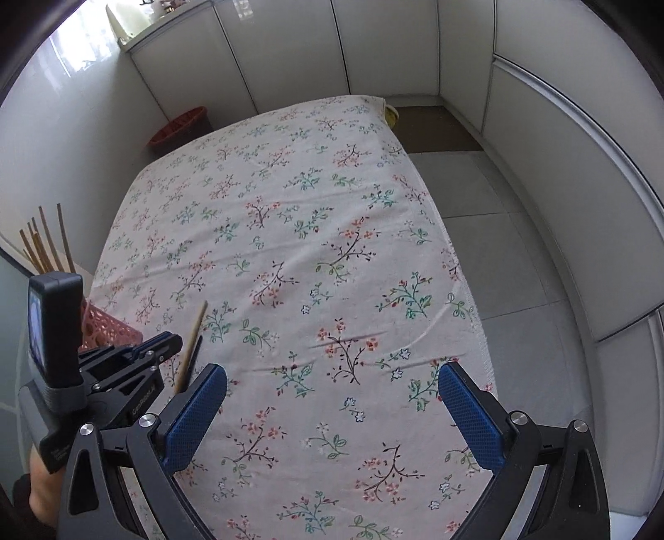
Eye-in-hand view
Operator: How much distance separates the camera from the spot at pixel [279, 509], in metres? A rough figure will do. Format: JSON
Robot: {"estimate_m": 0.16}
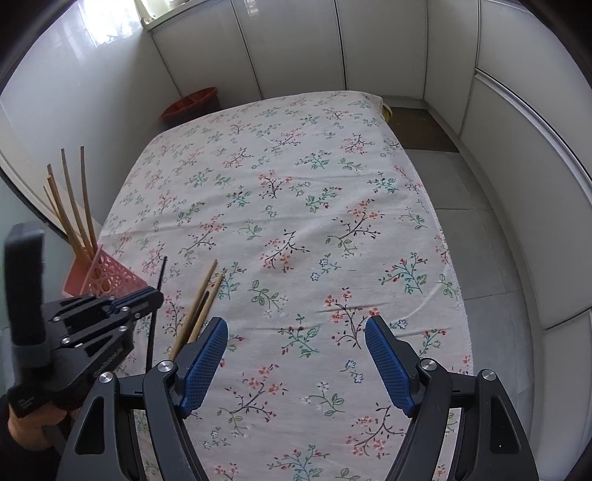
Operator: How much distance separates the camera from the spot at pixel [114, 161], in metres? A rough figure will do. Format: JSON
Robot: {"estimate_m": 0.52}
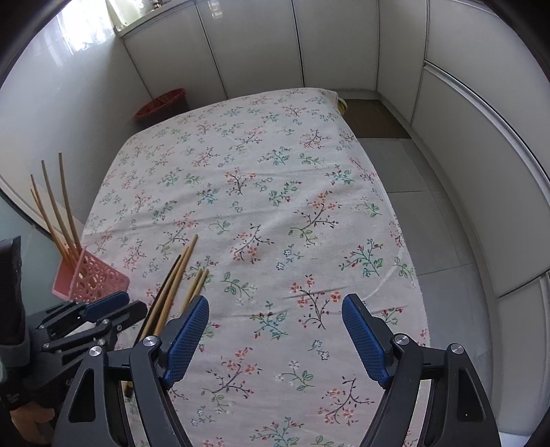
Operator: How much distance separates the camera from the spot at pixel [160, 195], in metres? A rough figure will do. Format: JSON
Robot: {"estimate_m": 0.33}
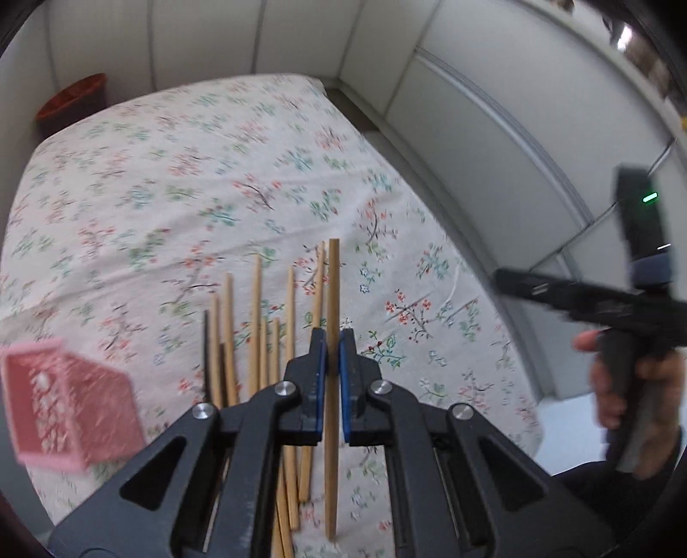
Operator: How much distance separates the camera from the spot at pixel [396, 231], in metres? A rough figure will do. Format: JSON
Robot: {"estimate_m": 0.30}
